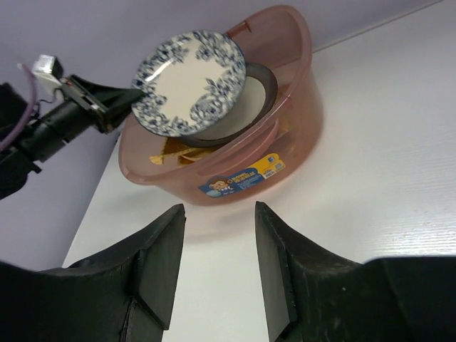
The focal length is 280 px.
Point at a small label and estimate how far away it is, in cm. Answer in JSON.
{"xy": [221, 185], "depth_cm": 46.0}
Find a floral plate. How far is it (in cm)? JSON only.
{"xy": [192, 78], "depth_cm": 46.7}
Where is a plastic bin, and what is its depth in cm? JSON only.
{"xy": [273, 37], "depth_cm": 56.5}
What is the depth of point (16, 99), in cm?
40.1
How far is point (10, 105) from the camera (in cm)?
39.6
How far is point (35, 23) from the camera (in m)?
0.717
